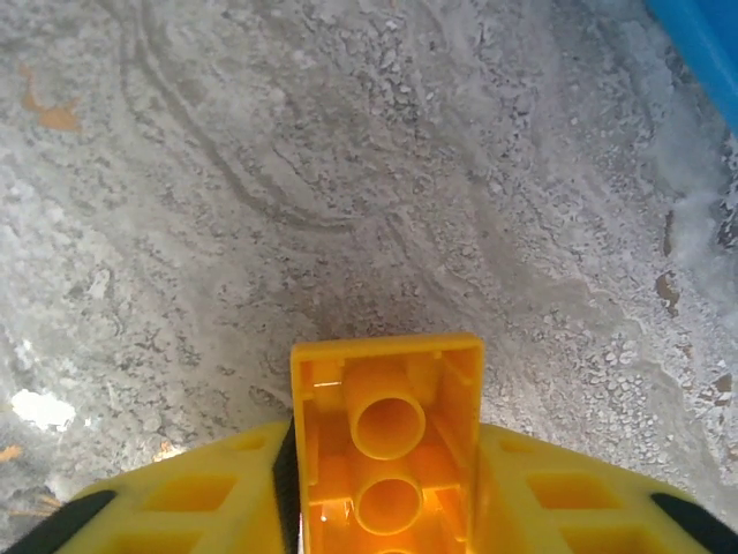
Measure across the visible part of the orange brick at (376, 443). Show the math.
Real span ≈ 3.1 cm
Endpoints: (298, 443), (476, 443)
Span in pixels = 476 − 298 = 178 px
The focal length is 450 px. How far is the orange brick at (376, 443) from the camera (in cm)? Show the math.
Distance from the camera = focal length × real span ÷ span in pixels = 450 × 3.1 ÷ 178 = 7.8 cm
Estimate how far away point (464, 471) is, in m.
0.080
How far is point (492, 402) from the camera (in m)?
0.105
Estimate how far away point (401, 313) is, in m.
0.096
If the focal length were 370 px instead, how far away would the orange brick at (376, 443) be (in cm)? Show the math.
Distance from the camera = focal length × real span ÷ span in pixels = 370 × 3.1 ÷ 178 = 6.4 cm
